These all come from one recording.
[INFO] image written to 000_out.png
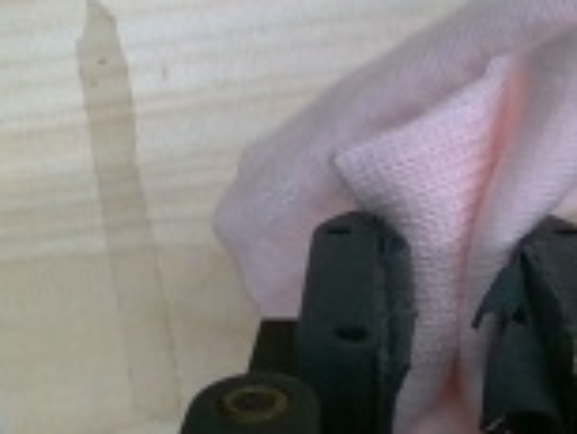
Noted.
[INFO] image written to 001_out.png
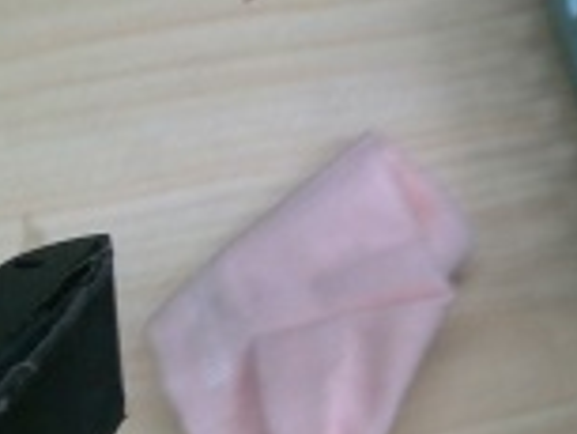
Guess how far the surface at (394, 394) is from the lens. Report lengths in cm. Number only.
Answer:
22.9
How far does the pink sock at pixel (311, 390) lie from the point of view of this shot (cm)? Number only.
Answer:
23.0
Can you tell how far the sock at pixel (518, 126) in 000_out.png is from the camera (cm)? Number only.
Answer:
11.3
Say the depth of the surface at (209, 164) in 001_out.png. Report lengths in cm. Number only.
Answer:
25.1
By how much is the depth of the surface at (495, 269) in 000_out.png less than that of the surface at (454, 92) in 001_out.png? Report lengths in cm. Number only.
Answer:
14.5
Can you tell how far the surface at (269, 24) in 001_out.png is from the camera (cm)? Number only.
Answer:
26.4
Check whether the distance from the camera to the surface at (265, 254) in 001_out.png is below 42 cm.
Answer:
Yes.
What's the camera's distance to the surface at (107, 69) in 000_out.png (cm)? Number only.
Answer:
17.8
